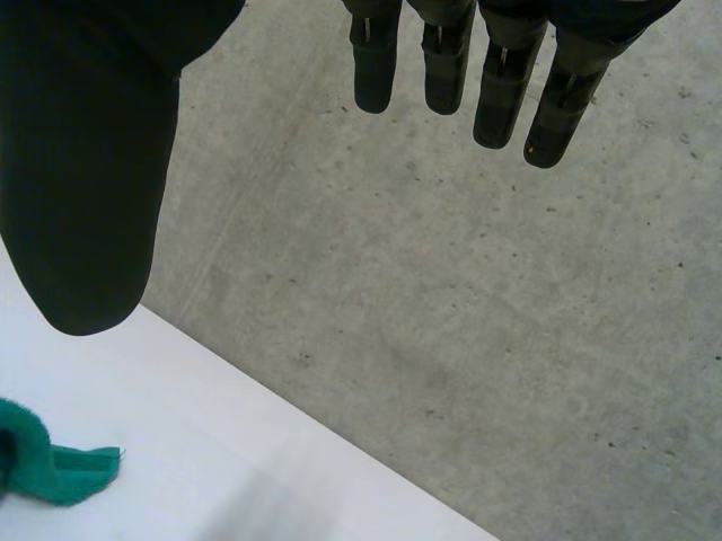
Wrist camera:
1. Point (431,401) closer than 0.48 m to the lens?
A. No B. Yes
A.
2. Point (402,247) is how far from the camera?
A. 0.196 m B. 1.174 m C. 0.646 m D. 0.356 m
C.
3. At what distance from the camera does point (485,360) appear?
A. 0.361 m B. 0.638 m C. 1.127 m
B.
